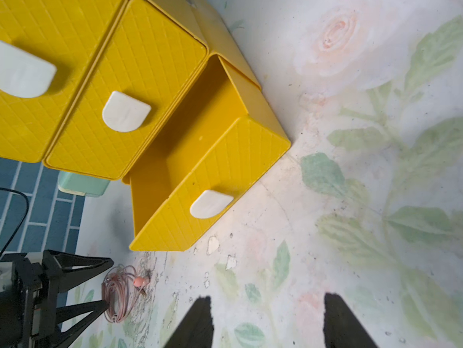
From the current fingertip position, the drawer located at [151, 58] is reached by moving 0.095 m to the left, 0.062 m up and 0.168 m forward.
